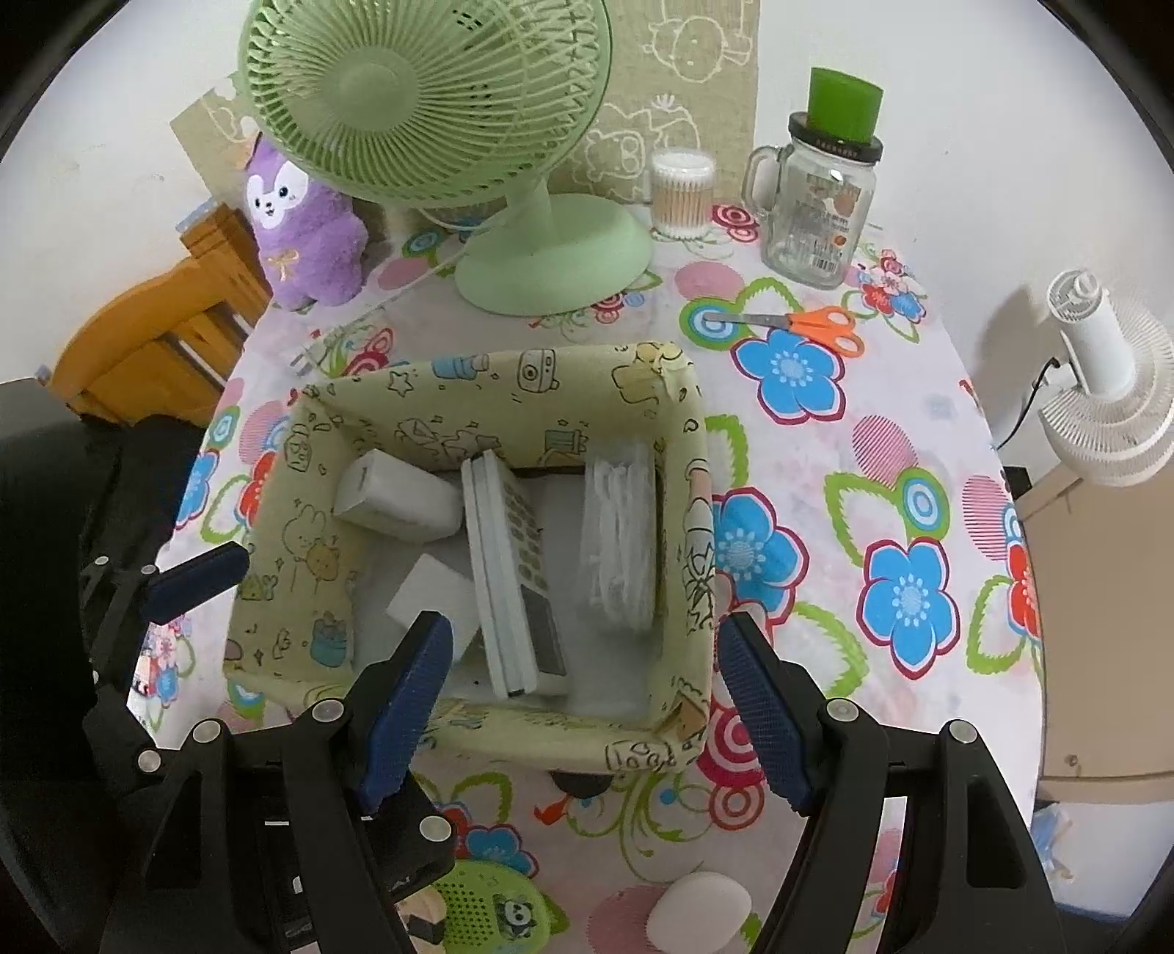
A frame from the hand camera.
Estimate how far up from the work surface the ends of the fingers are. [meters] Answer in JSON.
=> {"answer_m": 0.10}
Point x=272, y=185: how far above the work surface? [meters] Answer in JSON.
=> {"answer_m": 0.15}
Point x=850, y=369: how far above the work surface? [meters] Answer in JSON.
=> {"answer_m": 0.00}
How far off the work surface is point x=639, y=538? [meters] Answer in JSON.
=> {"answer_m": 0.05}
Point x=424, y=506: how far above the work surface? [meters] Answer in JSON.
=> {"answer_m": 0.05}
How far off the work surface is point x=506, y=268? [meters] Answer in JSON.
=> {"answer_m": 0.02}
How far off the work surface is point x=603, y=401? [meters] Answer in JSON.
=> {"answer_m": 0.07}
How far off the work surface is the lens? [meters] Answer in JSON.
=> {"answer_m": 0.24}
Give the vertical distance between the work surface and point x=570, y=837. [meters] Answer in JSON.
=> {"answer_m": 0.00}
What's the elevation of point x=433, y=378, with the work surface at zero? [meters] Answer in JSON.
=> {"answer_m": 0.09}
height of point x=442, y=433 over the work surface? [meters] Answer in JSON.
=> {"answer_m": 0.06}
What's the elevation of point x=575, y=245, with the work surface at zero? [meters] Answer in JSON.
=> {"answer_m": 0.02}
